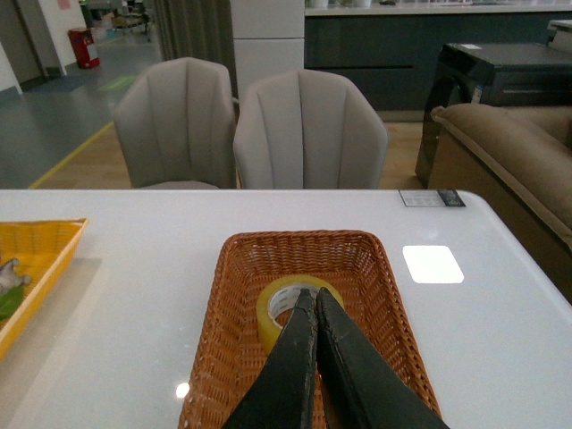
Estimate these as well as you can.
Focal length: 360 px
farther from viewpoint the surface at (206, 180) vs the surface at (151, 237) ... the surface at (206, 180)
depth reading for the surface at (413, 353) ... 15.3 inches
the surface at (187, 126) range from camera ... 55.3 inches
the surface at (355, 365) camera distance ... 2.7 inches
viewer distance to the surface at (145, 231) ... 27.5 inches
